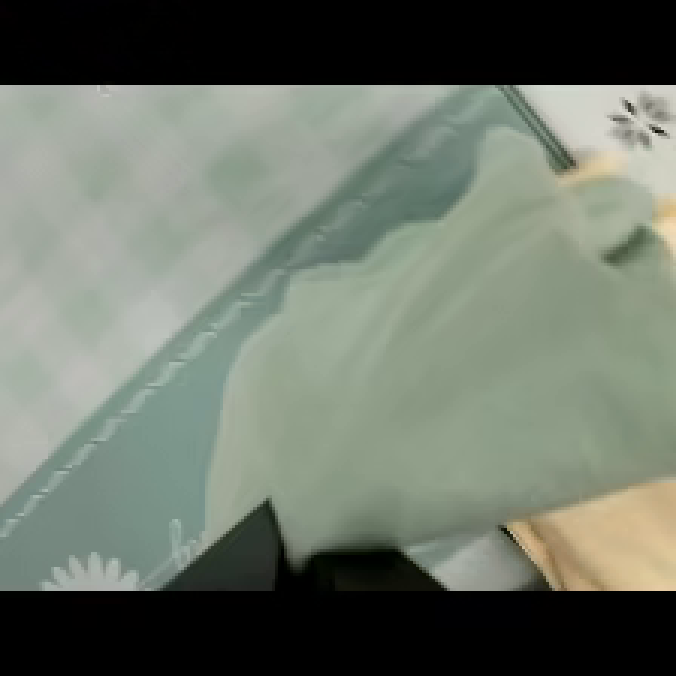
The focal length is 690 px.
depth at the point at (215, 369):
528 millimeters.
the point at (405, 155)-the point at (76, 405) closer to camera:
The point at (405, 155).
distance camera to the point at (194, 445):
543 millimeters.
